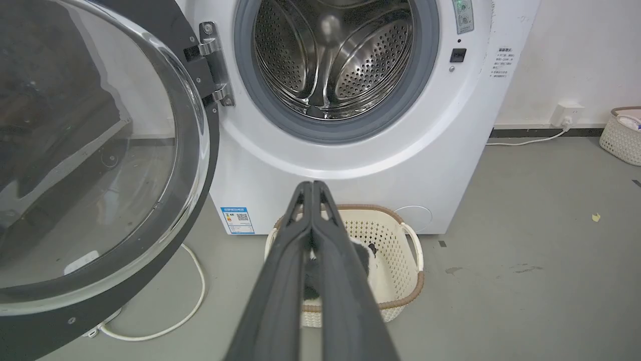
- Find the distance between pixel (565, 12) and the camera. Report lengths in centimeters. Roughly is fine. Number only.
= 76
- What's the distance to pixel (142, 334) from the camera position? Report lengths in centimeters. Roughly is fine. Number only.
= 53
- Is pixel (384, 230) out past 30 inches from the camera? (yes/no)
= No.
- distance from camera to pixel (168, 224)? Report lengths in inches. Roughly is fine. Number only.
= 12
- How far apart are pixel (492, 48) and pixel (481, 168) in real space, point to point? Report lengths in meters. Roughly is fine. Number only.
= 0.67
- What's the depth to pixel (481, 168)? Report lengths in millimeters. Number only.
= 917
